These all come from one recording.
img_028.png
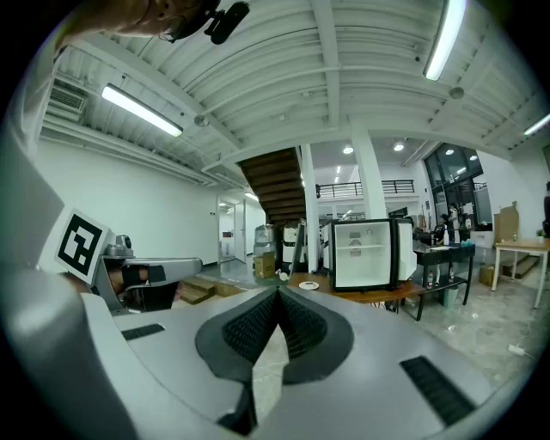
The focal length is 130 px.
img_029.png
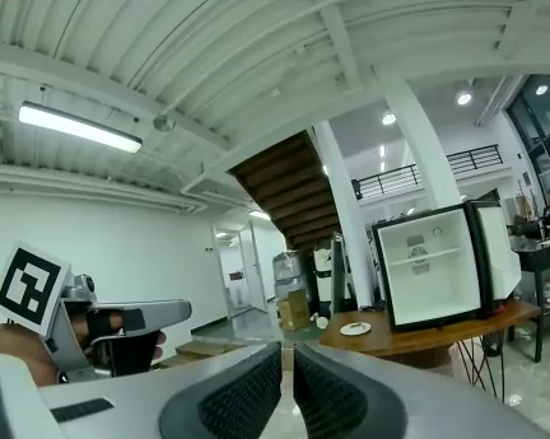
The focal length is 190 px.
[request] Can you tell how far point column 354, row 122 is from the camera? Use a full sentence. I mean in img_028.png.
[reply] The photo places point column 354, row 122 at a depth of 2.09 m.
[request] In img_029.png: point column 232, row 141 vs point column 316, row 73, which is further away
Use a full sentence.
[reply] Of point column 232, row 141 and point column 316, row 73, the more remote from the camera is point column 232, row 141.
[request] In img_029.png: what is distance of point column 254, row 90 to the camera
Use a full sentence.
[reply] The distance between the lens and point column 254, row 90 is 2.51 m.
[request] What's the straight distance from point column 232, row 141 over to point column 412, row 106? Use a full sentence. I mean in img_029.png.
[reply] The distance from point column 232, row 141 to point column 412, row 106 is 2.84 m.
